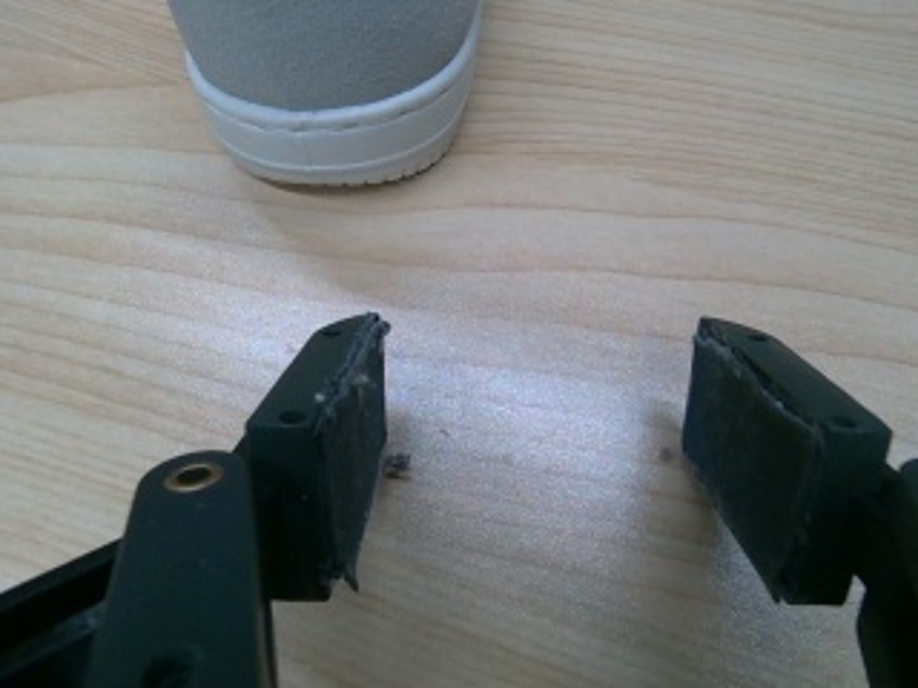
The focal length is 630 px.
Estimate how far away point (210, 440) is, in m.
0.11
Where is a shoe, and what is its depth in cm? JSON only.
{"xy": [328, 78], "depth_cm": 11.0}
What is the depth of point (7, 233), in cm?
12.9
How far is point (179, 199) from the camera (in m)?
0.13
